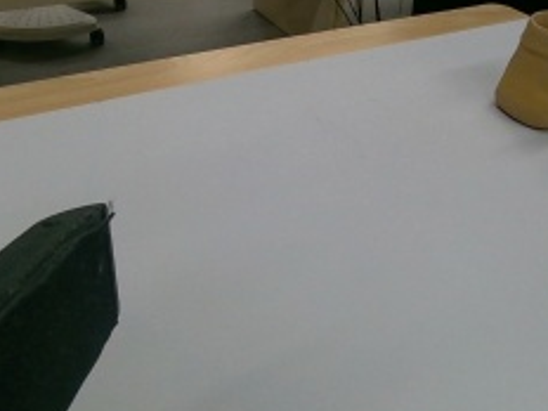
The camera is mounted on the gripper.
> I need to know which of point (72, 100) and point (405, 178) is farther from the camera.
A: point (405, 178) B: point (72, 100)
B
> How far does the camera sit from point (140, 308)?
A: 0.438 meters B: 0.265 meters C: 0.722 meters
B
> Judging by depth only, is point (277, 256) nearer to the viewer than point (265, 405)?
A: No B: Yes
A
